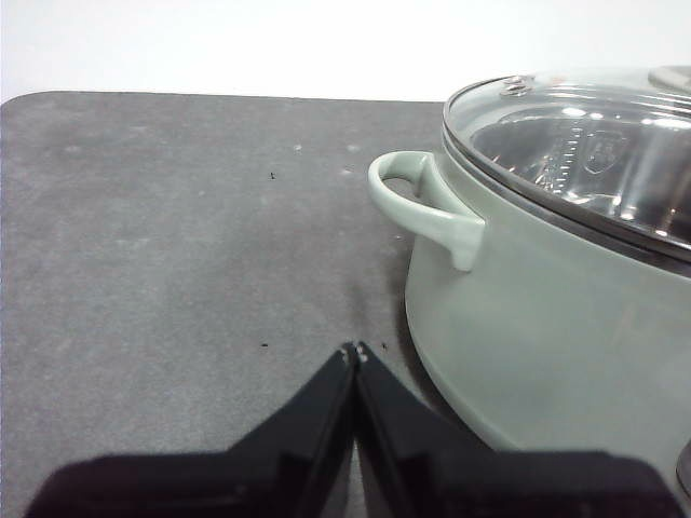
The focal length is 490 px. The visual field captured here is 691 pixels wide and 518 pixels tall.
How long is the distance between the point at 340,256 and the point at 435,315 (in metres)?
0.16

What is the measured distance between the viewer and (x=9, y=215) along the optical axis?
0.41 meters

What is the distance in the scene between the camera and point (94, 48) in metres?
0.68

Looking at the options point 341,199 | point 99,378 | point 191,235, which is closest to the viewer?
point 99,378

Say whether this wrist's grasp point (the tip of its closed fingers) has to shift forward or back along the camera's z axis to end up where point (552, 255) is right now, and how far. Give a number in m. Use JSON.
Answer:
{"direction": "forward", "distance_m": 0.040}

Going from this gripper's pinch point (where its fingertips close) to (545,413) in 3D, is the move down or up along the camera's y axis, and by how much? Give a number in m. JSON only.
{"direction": "down", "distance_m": 0.037}

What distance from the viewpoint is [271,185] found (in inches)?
19.23

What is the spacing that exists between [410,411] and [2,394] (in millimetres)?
264

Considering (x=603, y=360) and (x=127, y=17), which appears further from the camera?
(x=127, y=17)

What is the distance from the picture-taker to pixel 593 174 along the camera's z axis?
34.6cm

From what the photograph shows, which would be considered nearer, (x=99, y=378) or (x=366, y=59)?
(x=99, y=378)

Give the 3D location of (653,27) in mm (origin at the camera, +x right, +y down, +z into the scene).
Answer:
(454, -352, 742)

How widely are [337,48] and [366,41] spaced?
0.04 m

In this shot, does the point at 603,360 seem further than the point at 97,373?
No

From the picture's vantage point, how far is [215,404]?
265 millimetres

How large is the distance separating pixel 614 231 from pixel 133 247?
1.115 feet

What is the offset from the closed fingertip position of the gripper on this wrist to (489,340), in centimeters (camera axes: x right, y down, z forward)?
(5.8, 0.8, 7.8)

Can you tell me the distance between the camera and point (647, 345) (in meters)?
0.17

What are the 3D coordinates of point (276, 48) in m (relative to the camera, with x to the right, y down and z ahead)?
(-0.110, -0.304, 0.706)

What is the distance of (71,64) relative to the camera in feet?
2.24

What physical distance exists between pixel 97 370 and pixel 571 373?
0.808 feet

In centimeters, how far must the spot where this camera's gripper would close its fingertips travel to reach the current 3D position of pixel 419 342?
13.6

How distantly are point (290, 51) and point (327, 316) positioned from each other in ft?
1.69

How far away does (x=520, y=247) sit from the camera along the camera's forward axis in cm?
18.2

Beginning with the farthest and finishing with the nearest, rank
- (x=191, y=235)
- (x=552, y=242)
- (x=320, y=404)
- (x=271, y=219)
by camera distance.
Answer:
(x=271, y=219) → (x=191, y=235) → (x=552, y=242) → (x=320, y=404)

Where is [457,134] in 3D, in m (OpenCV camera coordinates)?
(0.047, -0.058, 0.225)

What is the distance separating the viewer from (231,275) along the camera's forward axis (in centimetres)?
36.1
